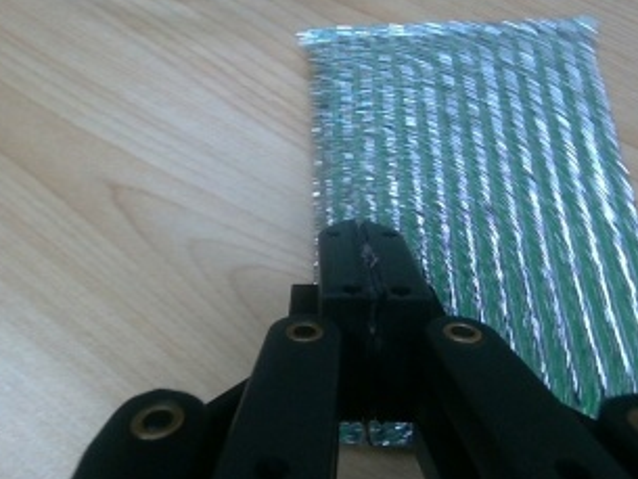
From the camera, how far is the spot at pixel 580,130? 159 mm.
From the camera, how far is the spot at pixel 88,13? 165 mm.
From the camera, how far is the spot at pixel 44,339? 115 mm.
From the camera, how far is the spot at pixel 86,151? 140 mm.
